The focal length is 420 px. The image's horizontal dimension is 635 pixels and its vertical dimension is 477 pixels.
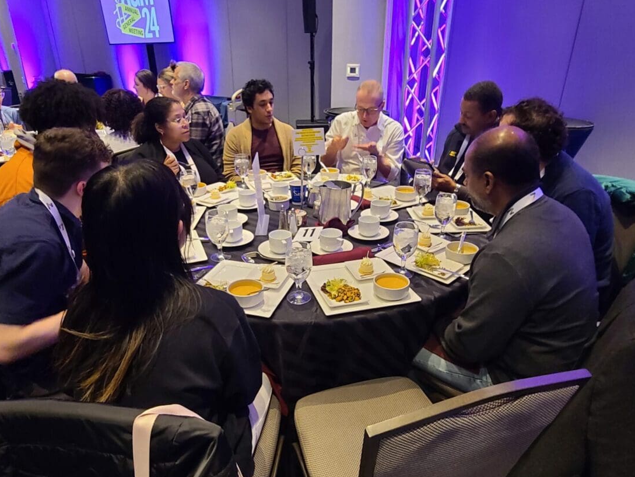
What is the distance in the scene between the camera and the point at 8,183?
1965 millimetres

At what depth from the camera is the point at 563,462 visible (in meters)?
1.26

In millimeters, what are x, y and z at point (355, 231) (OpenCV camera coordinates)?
(183, -32, 2083)

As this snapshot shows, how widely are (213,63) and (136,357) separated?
6662 mm

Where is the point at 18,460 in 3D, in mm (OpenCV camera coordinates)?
(-558, 414, 759)

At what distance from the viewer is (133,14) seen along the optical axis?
24.8 feet

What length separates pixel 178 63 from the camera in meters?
4.27

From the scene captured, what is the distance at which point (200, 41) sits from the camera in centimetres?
677

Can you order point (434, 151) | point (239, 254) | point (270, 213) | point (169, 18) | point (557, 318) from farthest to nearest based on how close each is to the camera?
point (169, 18)
point (434, 151)
point (270, 213)
point (239, 254)
point (557, 318)

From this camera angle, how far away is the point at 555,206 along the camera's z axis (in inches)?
59.2

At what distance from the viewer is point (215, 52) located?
6659 mm

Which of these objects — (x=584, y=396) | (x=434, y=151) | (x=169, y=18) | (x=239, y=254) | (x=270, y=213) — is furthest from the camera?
(x=169, y=18)

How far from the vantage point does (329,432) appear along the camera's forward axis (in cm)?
142

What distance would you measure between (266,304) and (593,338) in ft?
3.68

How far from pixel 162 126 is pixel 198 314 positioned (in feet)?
7.25

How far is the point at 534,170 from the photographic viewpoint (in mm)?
1551

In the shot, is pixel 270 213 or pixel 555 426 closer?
pixel 555 426

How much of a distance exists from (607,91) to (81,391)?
16.5 feet

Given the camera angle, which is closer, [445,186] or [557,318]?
[557,318]

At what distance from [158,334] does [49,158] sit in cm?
91

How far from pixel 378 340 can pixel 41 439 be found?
108 cm

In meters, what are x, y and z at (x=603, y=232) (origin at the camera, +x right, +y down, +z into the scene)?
(1.31, -0.03, 1.98)

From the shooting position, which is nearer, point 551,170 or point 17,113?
point 551,170
